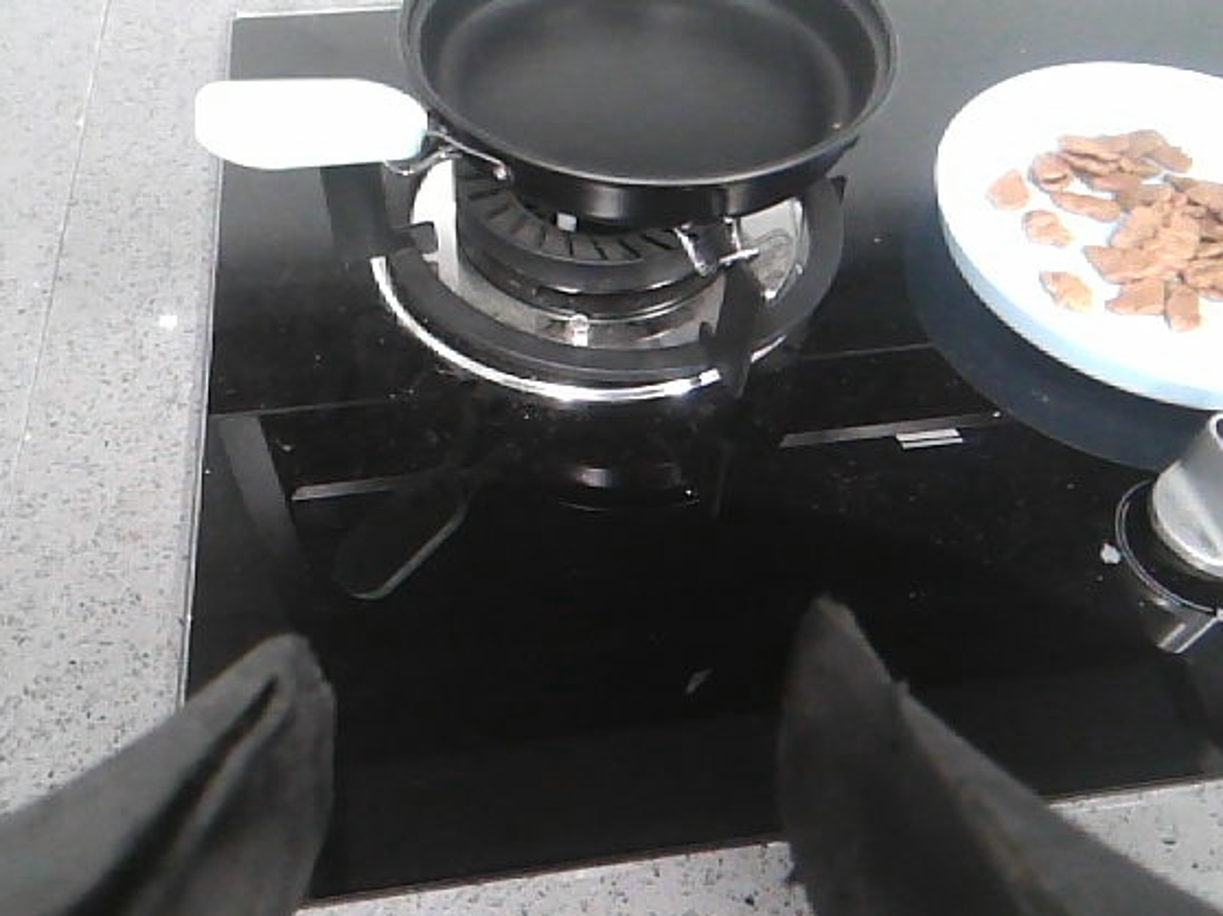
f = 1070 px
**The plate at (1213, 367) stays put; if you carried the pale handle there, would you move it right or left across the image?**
right

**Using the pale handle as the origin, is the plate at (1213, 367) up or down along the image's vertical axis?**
down

